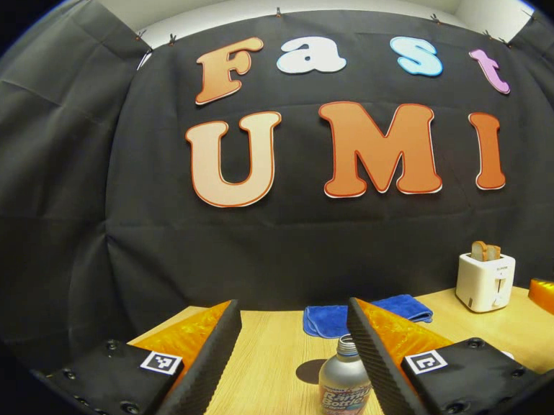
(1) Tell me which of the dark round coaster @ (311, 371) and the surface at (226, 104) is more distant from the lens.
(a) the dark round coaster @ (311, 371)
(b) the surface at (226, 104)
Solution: b
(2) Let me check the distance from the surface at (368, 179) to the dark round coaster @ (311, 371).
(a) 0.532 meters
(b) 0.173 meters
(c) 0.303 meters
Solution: a
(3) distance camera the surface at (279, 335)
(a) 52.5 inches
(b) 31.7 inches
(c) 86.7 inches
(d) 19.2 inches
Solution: d
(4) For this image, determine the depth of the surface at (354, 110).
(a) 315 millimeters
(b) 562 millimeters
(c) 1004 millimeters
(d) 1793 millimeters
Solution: b
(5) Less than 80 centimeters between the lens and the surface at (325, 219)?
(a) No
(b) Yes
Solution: b
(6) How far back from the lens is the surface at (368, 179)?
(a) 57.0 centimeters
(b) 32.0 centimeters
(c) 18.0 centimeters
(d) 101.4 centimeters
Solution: a
